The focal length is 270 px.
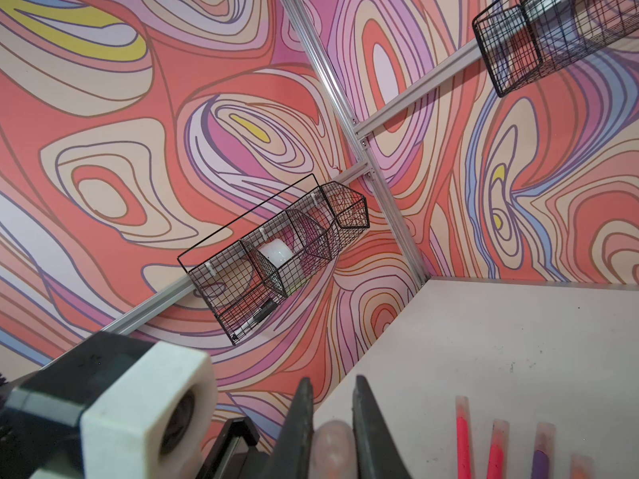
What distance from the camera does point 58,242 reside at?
477 mm

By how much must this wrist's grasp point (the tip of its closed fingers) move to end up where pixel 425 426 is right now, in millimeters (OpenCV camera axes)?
(169, 231, 330)

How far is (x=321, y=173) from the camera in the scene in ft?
2.372

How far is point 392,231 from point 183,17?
0.714 meters

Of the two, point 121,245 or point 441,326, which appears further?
point 441,326

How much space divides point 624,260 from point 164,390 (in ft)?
2.233

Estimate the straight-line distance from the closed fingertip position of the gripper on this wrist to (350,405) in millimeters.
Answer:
498

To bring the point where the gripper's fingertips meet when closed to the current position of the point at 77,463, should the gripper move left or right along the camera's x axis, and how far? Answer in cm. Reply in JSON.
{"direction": "left", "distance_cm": 7.2}

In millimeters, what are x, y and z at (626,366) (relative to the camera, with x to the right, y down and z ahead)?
(411, 158, 343)

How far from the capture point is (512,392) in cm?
39.5

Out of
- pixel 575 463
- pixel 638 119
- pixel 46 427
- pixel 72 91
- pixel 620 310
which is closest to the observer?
pixel 46 427

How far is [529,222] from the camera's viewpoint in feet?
1.770

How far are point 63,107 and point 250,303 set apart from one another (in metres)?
0.474

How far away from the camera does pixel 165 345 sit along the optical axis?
0.320ft

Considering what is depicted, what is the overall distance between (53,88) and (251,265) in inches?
17.80

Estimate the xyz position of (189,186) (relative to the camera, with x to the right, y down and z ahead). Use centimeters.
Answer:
(-27.1, -10.5, 57.6)

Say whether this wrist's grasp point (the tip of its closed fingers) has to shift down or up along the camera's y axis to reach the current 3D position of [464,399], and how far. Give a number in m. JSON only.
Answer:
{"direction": "down", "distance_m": 0.191}

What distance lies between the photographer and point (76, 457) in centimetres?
7.9

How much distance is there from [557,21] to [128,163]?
2.438 feet

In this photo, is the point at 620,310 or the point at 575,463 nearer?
the point at 575,463

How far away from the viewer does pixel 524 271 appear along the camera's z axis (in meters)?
0.591

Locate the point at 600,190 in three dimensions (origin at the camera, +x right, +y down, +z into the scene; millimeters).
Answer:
(471, -77, 431)

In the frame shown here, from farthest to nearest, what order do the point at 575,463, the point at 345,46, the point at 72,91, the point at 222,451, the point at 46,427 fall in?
1. the point at 345,46
2. the point at 72,91
3. the point at 575,463
4. the point at 222,451
5. the point at 46,427

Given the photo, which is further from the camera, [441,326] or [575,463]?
[441,326]

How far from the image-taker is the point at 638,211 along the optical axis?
16.04 inches

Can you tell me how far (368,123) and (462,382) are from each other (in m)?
0.585

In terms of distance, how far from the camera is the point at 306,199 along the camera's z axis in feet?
2.178
